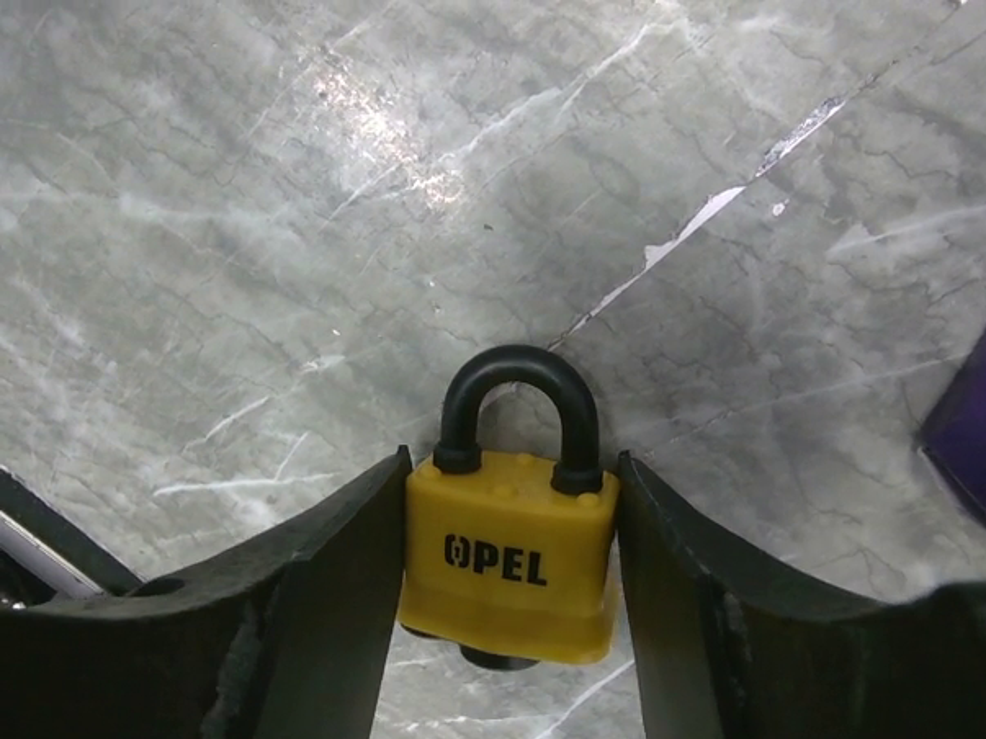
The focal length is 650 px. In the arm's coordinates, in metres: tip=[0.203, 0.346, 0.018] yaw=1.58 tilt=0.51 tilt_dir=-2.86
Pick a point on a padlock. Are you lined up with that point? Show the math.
Padlock: pixel (510, 532)
Where the gripper would land: (512, 468)
Offset right in the image ≈ 0.004 m
Offset up in the image ≈ -0.002 m
Image right, in the arm's axes = (cos(yaw), sin(yaw)) = (cos(1.58), sin(1.58)) = (-0.009, 1.000)
Image up, in the arm's axes = (-sin(yaw), cos(yaw)) = (-1.000, -0.009)
Move = offset right × image right + offset up × image up = 0.004 × (-0.009, 1.000) + (-0.002) × (-1.000, -0.009) = (0.002, 0.004) m
New position = tip + move = (0.203, 0.346) + (0.002, 0.004) = (0.205, 0.350) m
Length of the move = √(0.002² + 0.004²) = 0.004 m
Lined up (within 0.02 m)? 0.004 < 0.02, so yes
